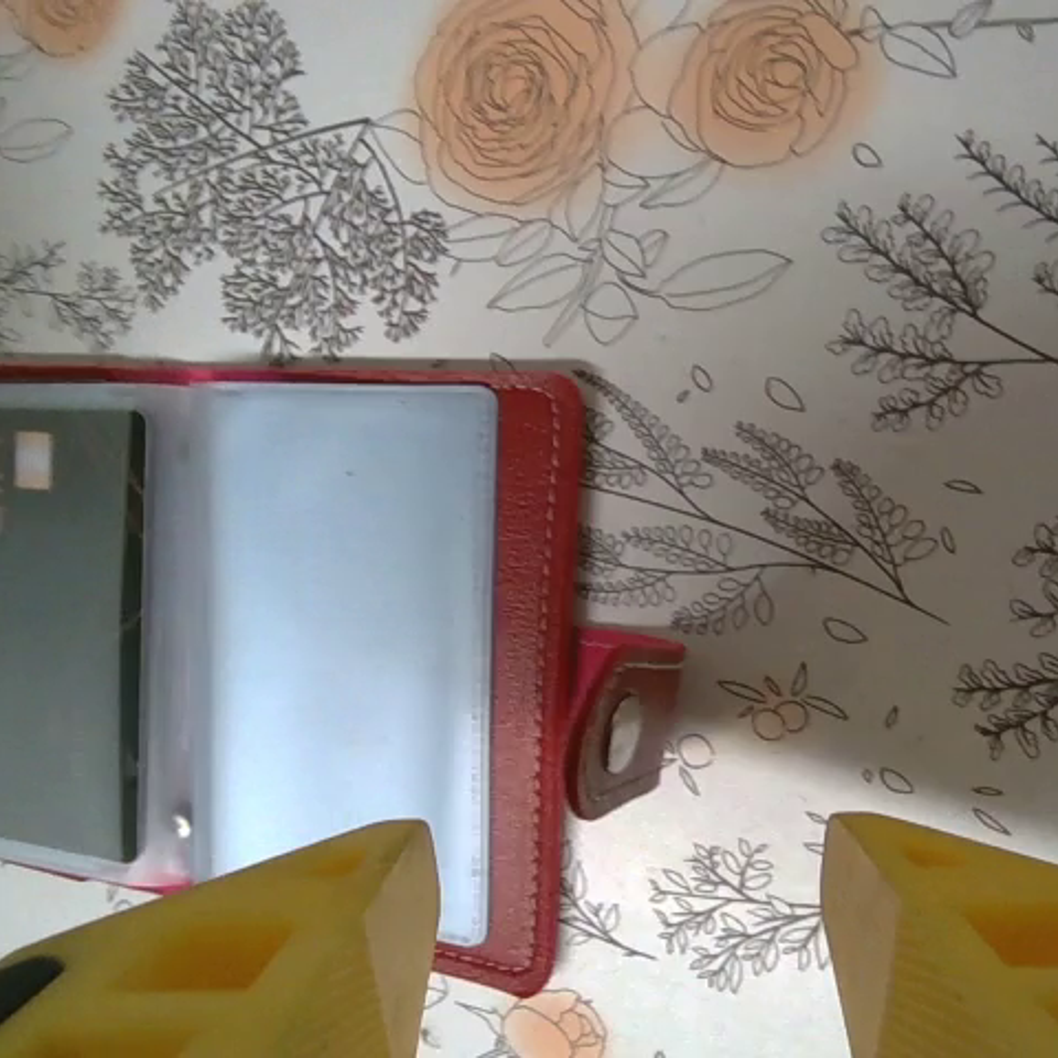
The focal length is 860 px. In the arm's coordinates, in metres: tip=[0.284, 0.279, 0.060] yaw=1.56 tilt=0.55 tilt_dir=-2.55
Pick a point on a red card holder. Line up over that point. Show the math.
Red card holder: at (536, 770)
Where the gripper would land: (721, 754)
Error right in the image ≈ -0.029 m
Error up in the image ≈ -0.003 m
Image right, in the arm's axes = (cos(yaw), sin(yaw)) = (cos(1.56), sin(1.56)) = (0.011, 1.000)
Image up, in the arm's axes = (-sin(yaw), cos(yaw)) = (-1.000, 0.011)
Move = error right · image right + error up · image up = -0.029 · (0.011, 1.000) + (-0.003) · (-1.000, 0.011) = (0.003, -0.029) m
Target = tip + move = (0.284, 0.279) + (0.003, -0.029) = (0.287, 0.250) m
Distance to move = √(0.003² + (-0.029)²) = 0.029 m
Lined up already (within 0.02 m)? 0.029 ≥ 0.02, so no
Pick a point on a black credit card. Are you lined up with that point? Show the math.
Black credit card: at (31, 560)
Where the gripper would land: (721, 754)
Error right in the image ≈ -0.131 m
Error up in the image ≈ 0.032 m
Image right, in the arm's axes = (cos(yaw), sin(yaw)) = (cos(1.56), sin(1.56)) = (0.011, 1.000)
Image up, in the arm's axes = (-sin(yaw), cos(yaw)) = (-1.000, 0.011)
Move = error right · image right + error up · image up = -0.131 · (0.011, 1.000) + 0.032 · (-1.000, 0.011) = (-0.033, -0.131) m
Target = tip + move = (0.284, 0.279) + (-0.033, -0.131) = (0.251, 0.148) m
Distance to move = √((-0.033)² + (-0.131)²) = 0.135 m
Lined up (within 0.02 m)? 0.135 ≥ 0.02, so no
